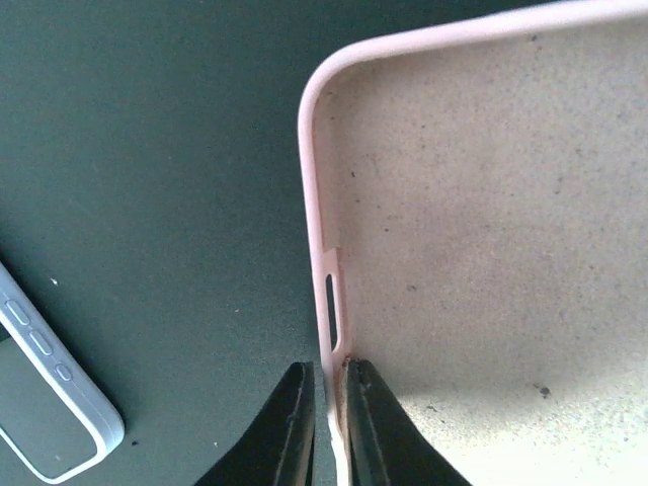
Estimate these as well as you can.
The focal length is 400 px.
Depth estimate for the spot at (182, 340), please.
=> About 12.7 cm from the camera.
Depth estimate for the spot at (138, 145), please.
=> About 10.7 cm from the camera.
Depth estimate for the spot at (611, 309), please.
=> About 6.9 cm from the camera.
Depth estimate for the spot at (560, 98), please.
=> About 6.1 cm from the camera.
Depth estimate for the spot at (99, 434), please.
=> About 14.7 cm from the camera.
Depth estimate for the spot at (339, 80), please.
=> About 7.6 cm from the camera.
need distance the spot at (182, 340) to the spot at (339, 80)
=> It comes to 9.4 cm.
